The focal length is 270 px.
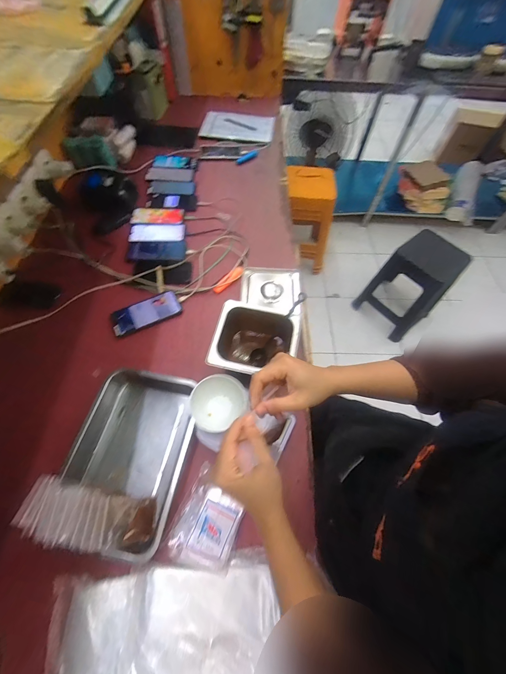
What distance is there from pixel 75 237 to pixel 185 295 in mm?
357

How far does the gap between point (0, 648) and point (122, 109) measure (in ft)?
5.059

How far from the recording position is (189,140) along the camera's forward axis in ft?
3.997

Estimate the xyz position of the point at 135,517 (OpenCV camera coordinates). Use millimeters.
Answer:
(-210, 324, 479)

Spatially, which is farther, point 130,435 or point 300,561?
point 130,435

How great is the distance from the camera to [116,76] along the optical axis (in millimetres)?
1019

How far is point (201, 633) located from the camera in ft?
1.299

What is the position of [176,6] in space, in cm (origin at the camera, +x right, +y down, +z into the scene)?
(-31.5, -136.2, 109.9)

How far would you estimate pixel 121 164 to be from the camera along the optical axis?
3.266 ft

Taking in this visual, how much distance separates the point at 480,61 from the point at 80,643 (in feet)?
7.989

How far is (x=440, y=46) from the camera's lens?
56.80 inches

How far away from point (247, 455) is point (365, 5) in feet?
7.429

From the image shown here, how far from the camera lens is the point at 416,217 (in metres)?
2.012

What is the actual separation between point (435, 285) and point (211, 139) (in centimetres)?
121.6

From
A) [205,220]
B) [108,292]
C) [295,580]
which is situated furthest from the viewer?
[205,220]

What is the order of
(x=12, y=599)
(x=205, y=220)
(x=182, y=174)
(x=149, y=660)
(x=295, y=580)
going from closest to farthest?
(x=295, y=580)
(x=149, y=660)
(x=12, y=599)
(x=205, y=220)
(x=182, y=174)

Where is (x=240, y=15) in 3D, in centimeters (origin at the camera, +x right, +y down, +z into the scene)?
(-5.1, -129.1, 107.0)

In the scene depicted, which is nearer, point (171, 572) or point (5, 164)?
point (5, 164)

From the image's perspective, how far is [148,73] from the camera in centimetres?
109.3

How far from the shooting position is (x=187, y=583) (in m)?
0.423

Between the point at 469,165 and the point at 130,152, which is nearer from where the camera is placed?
the point at 130,152

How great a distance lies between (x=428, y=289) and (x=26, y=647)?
1682 mm

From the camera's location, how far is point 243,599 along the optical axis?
42.9 centimetres
